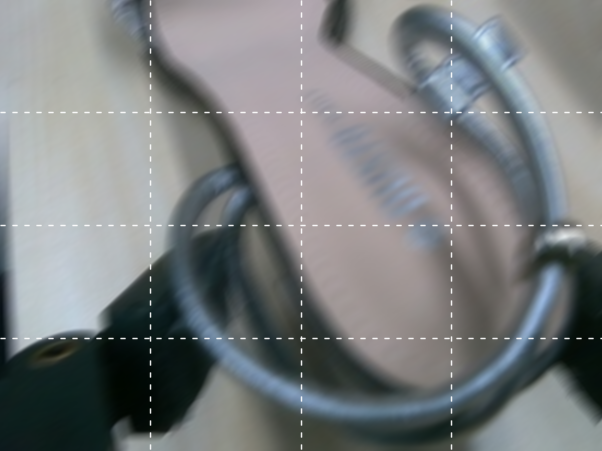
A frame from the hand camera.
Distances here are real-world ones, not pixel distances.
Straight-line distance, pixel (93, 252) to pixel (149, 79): 7 cm.
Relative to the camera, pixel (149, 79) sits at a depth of 17 cm.
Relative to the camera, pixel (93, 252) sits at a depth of 14 cm.
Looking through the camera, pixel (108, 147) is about 15 cm away.
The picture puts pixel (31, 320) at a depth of 13 cm.
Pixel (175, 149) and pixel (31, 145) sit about 5 cm from each other.
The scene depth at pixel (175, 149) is 15 cm.
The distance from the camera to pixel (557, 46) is 17 cm.
